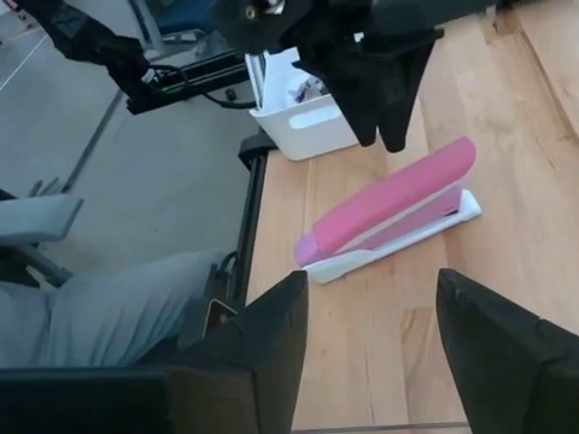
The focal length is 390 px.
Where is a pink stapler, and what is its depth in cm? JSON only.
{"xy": [417, 203], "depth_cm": 31.8}
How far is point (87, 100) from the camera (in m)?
2.853
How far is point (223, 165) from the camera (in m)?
1.891
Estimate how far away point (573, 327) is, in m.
0.282
